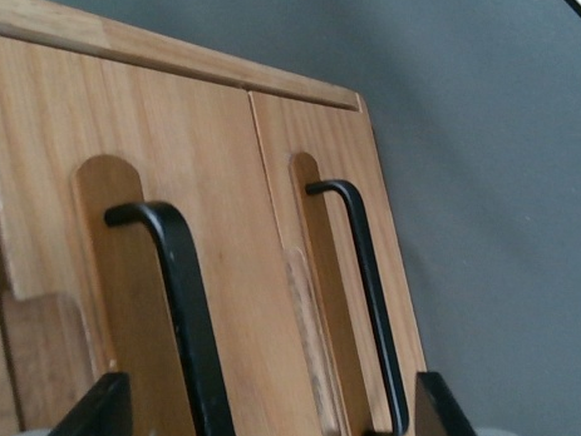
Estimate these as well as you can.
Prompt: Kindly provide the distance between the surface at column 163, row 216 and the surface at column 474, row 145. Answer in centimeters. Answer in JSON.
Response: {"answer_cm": 28.6}

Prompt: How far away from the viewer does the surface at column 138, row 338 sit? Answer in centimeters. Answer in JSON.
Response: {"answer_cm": 17.1}

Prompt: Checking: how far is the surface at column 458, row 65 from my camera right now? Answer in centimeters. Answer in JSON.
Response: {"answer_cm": 37.2}

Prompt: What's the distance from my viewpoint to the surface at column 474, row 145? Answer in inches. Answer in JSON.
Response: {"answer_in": 14.6}

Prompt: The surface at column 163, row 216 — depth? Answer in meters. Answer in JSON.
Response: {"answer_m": 0.162}

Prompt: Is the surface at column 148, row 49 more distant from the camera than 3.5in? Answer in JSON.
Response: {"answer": true}

